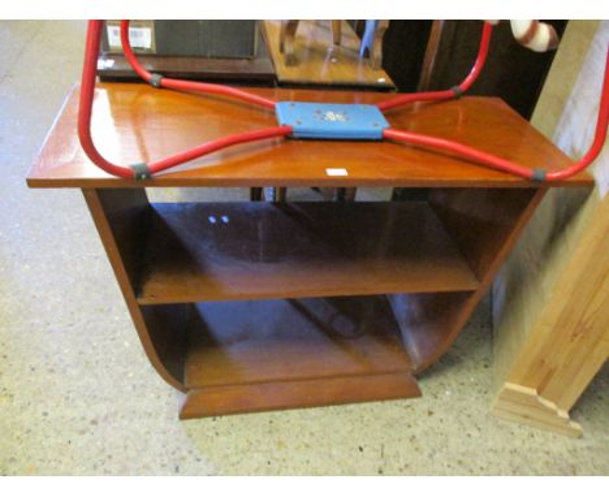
Query: who is bigger, the wooden plinth base at (297, 393) or the mahogany shelf unit at (297, 255)?
Result: The mahogany shelf unit.
Query: Okay, the mahogany shelf unit at (297, 255) versus the lower open shelf at (297, 353): which one's closer to the camera?
Result: The mahogany shelf unit.
Query: Quick question, how long is the upper open shelf at (297, 251), in meters? Roughly is fine.
Result: Approximately 0.6 m.
Query: how big is the lower open shelf at (297, 353) lengthwise
Use meters. Roughly is fine.
Result: Approximately 0.5 m.
